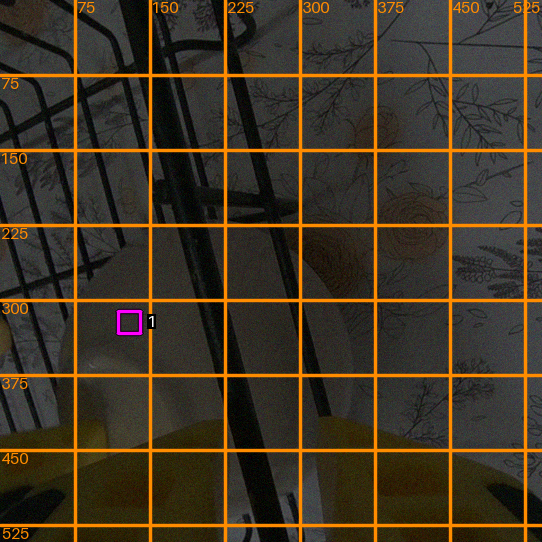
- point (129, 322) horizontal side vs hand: left
